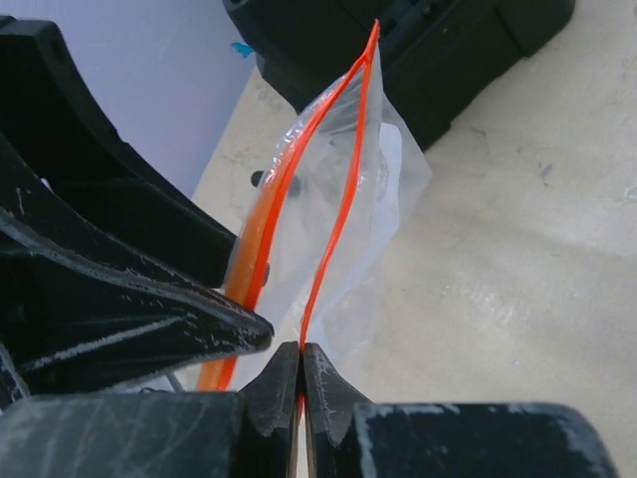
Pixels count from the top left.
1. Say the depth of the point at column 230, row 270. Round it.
I'd say 16 cm.
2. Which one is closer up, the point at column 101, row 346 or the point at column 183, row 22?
Pretty sure it's the point at column 101, row 346.
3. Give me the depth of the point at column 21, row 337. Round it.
Looks like 12 cm.
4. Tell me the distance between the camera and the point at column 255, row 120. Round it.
I'd say 61 cm.
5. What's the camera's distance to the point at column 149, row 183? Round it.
The point at column 149, row 183 sits about 16 cm away.
